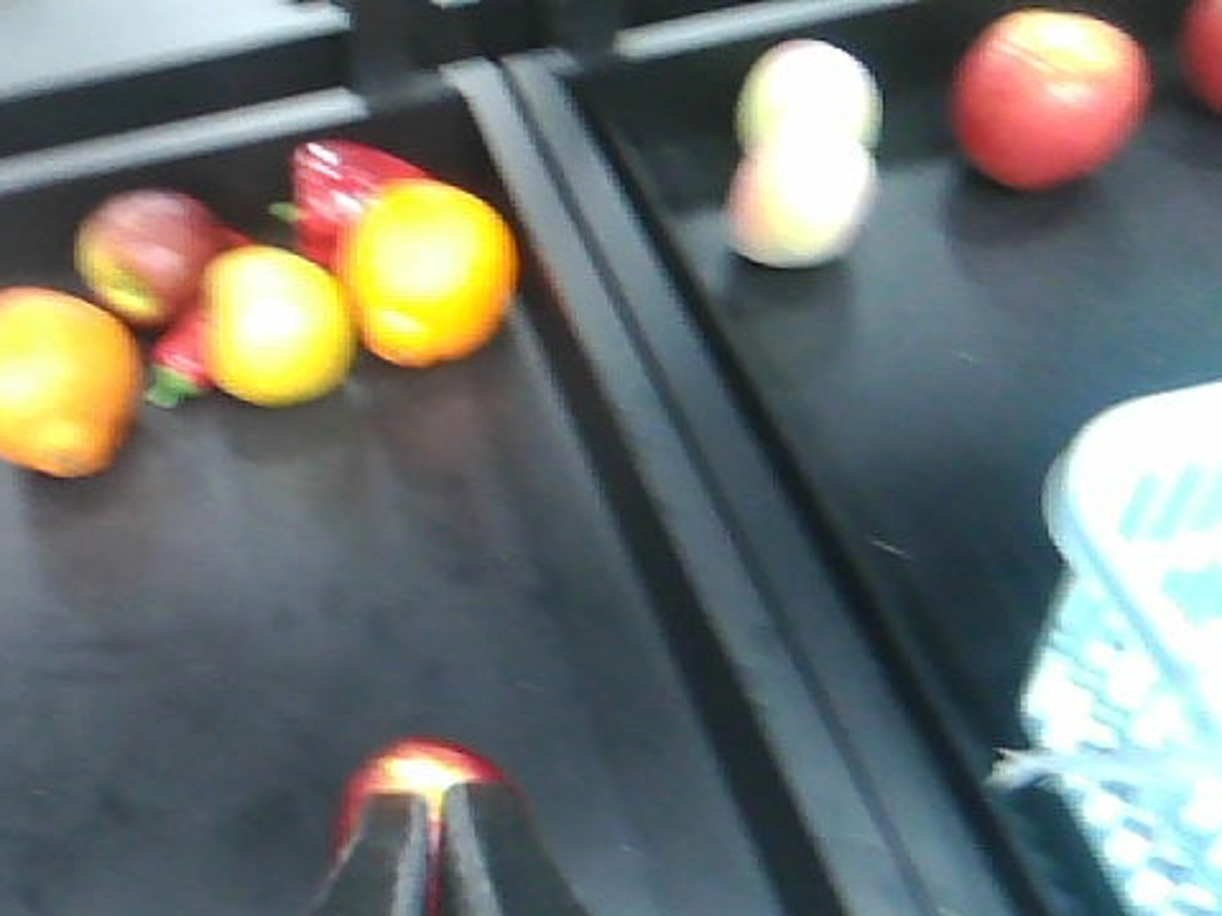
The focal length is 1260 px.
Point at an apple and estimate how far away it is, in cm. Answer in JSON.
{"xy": [1054, 88], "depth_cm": 69.5}
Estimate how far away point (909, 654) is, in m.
0.550
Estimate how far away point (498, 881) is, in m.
0.100
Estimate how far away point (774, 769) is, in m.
0.476
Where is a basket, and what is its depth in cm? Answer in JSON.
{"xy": [1151, 690], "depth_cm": 42.0}
